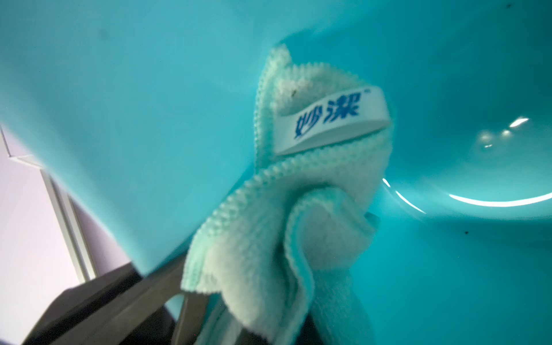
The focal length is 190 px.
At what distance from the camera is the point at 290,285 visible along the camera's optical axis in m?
0.069

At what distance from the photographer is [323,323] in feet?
0.213

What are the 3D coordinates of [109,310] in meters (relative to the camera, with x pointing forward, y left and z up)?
(0.071, 0.062, -0.049)

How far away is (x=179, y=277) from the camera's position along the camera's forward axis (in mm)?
77

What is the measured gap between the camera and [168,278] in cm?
7.5

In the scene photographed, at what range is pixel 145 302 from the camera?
0.239 feet

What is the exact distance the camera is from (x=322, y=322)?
0.212ft

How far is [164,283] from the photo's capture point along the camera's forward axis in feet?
0.245

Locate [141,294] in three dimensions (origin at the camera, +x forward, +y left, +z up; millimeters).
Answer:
(72, 51, -44)

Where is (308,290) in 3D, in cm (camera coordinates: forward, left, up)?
(6.4, -1.1, -3.8)

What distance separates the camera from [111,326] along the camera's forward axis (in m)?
0.069

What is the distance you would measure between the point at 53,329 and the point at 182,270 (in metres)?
0.046

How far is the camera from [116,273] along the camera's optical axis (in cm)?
7.8
